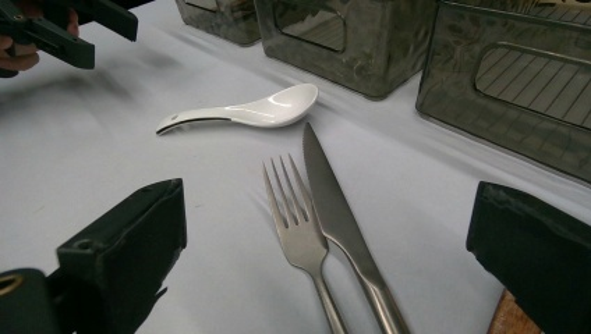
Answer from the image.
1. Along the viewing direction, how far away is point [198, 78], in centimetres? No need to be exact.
The depth is 30 cm.
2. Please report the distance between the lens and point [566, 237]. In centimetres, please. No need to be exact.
6 cm or so.
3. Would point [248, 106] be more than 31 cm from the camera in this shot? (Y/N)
N
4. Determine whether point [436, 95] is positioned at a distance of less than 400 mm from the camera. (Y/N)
Y
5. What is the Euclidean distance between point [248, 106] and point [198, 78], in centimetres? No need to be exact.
My estimate is 10 cm.
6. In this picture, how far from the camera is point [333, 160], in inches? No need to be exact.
I'd estimate 8 in.
